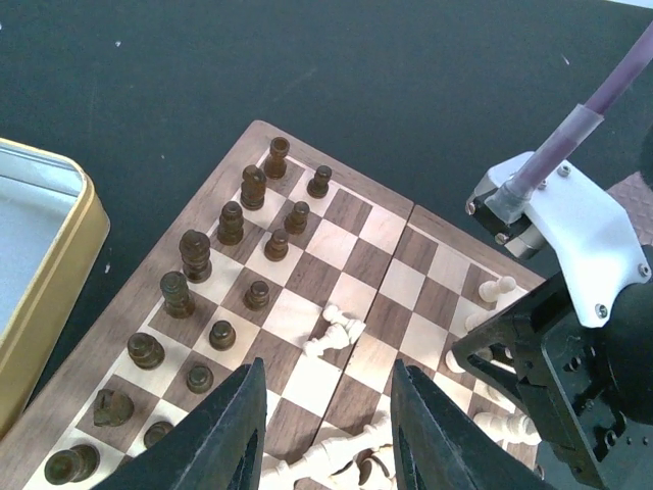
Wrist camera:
[INFO] the spot at pixel (x=574, y=39) farther than the spot at pixel (x=338, y=329) by: 29.0 cm
[INFO] spatial distance the spot at pixel (x=338, y=329) to the spot at pixel (x=574, y=39): 55.1 cm
[INFO] depth reading for the spot at pixel (x=619, y=441): 15.7 cm
[INFO] the spot at pixel (x=32, y=74) → the spot at pixel (x=71, y=169) length: 13.9 cm
[INFO] the spot at pixel (x=71, y=169) distance to camera: 23.4 cm
[INFO] the spot at pixel (x=16, y=314) distance from lens: 19.2 cm
